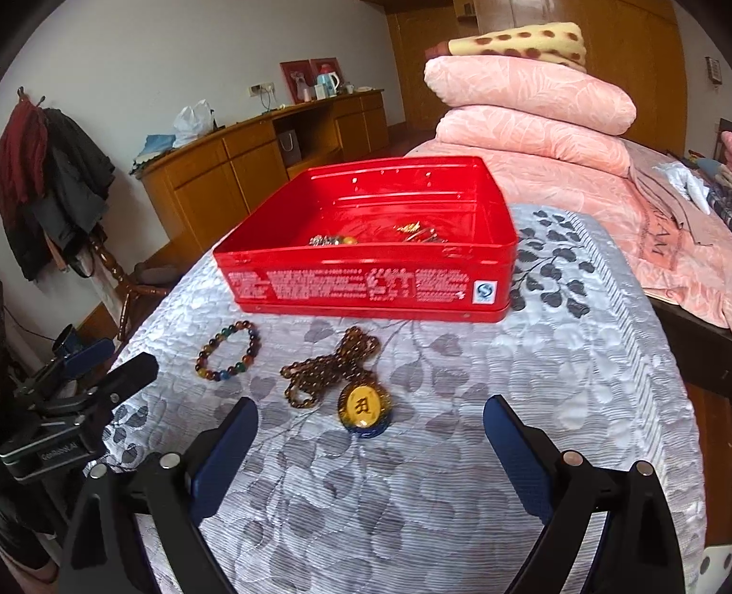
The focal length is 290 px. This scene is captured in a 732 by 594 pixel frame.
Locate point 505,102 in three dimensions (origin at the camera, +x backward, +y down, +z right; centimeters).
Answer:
(-64.4, -57.6, 39.7)

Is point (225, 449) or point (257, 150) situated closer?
point (225, 449)

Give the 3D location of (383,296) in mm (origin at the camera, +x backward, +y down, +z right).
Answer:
(-216, -1, 13)

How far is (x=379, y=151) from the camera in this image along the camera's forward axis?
8.558 ft

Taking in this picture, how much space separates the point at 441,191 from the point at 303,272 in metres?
0.248

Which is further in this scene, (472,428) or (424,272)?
(424,272)

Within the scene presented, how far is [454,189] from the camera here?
365mm

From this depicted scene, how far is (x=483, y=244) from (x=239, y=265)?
0.619ft

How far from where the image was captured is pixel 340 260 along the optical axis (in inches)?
8.00

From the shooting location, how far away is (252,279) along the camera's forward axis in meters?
0.237

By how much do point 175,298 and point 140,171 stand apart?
148.2 centimetres

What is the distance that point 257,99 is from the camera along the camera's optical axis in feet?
6.045

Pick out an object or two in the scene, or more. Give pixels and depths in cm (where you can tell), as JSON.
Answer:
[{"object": "red tin box", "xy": [371, 259], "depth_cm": 19.7}, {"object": "brown bead necklace", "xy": [330, 368]}]

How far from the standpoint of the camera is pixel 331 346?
221 mm

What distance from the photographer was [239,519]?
125mm

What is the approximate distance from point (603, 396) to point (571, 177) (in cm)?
69.7

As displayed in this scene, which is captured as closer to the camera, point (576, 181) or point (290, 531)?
point (290, 531)

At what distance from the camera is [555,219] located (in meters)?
0.312
